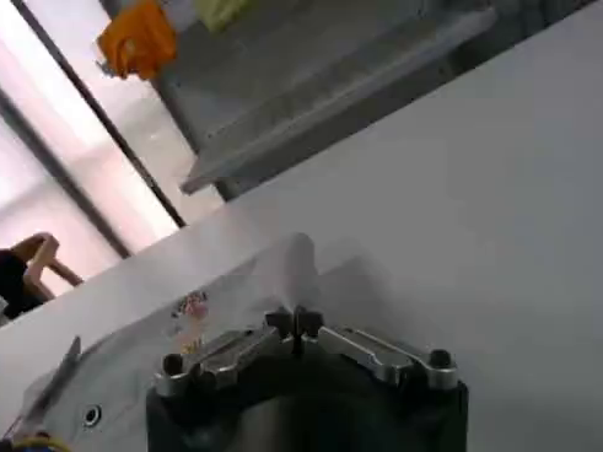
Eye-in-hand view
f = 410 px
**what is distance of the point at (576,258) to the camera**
About 8.7 in.

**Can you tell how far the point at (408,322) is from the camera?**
About 9.5 in.

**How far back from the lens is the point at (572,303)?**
About 7.9 in.

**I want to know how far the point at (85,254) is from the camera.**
About 78.0 in.

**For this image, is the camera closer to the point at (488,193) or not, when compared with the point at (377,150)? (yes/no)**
Yes.

